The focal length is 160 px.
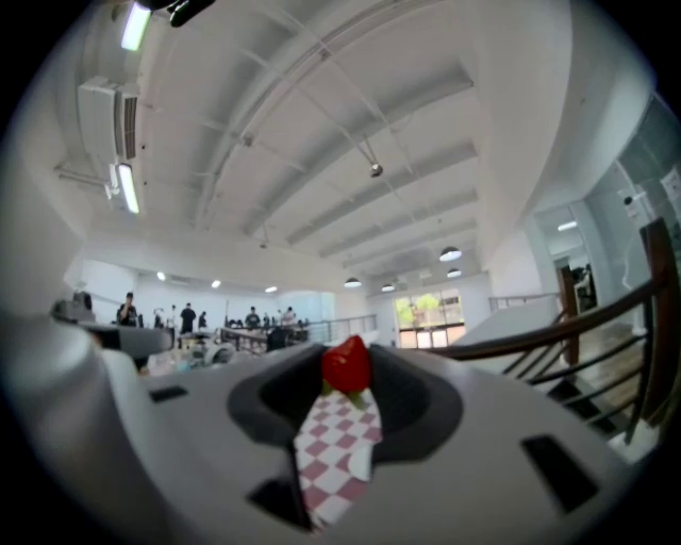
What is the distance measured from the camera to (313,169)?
271.2 centimetres

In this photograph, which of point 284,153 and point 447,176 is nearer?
point 284,153

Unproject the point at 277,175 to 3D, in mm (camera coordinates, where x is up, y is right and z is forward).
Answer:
(1875, -1346, 2826)

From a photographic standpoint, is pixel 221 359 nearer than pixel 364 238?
Yes

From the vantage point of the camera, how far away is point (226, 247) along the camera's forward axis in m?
4.22

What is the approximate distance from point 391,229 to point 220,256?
17.626 feet

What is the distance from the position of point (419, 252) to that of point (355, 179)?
468.1 cm

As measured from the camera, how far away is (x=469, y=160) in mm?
2491

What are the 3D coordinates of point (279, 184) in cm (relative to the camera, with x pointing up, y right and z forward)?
(179.7, -139.2, 308.3)

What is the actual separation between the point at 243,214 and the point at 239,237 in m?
1.05

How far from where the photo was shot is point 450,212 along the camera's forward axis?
4181mm

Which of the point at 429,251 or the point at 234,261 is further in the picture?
the point at 429,251

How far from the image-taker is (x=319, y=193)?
3.58 meters

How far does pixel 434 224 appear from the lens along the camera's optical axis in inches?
189.72

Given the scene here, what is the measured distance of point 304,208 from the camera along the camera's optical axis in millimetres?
4088

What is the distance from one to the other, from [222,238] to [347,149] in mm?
4336

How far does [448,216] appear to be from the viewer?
440.0cm

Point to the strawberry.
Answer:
[346,364]
